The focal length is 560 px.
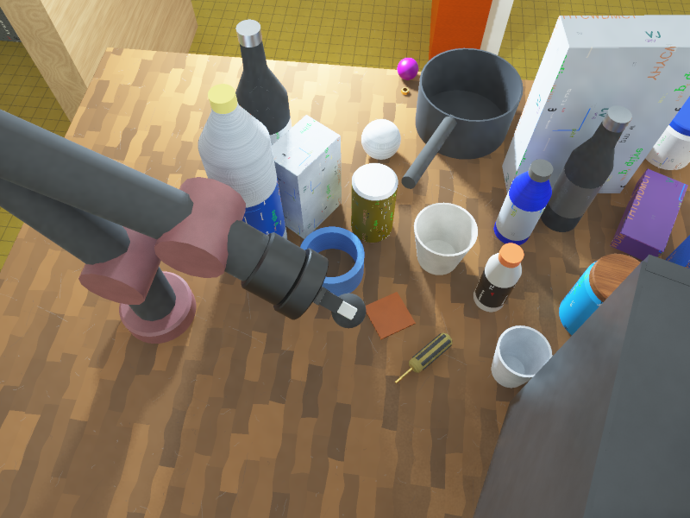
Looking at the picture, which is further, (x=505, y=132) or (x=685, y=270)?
(x=505, y=132)

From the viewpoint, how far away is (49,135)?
0.53m

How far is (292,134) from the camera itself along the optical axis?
0.78 metres

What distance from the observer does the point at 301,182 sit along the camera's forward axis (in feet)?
2.50

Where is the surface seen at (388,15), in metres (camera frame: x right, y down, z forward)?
(0.193, -1.078, 2.463)

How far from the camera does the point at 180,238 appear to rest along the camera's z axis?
57.7 cm

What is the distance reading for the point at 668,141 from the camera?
89.9 cm

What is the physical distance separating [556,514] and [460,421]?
1.195 feet

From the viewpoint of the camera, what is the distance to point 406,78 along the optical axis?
104.2 cm

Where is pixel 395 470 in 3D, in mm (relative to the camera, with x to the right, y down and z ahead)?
(65, 271, 712)

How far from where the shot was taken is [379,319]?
812 mm

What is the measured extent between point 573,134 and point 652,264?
43.8 centimetres

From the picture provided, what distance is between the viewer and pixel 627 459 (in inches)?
13.67

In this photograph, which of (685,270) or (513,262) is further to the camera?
(513,262)

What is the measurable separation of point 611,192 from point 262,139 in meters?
0.60

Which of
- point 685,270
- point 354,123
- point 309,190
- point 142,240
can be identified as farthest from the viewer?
point 354,123

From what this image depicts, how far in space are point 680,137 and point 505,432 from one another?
1.840ft
